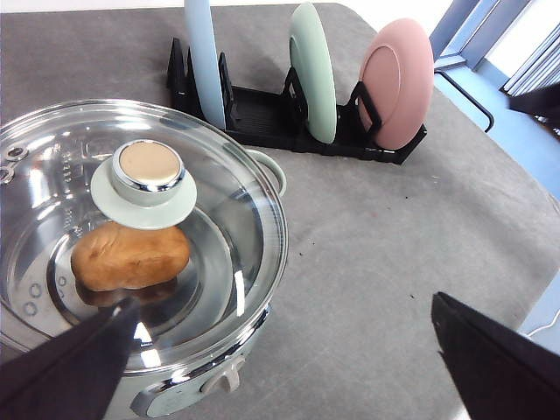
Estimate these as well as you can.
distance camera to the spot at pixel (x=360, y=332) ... 47.8 centimetres
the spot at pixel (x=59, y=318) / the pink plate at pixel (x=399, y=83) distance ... 50.1 centimetres
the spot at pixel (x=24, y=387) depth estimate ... 7.8 centimetres
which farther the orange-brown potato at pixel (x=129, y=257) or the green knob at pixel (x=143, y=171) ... the orange-brown potato
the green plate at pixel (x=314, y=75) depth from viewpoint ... 51.0 centimetres
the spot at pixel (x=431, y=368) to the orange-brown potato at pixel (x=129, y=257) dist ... 37.4 centimetres
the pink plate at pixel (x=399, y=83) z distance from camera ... 56.9 centimetres
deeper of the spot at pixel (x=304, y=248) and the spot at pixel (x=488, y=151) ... the spot at pixel (x=488, y=151)
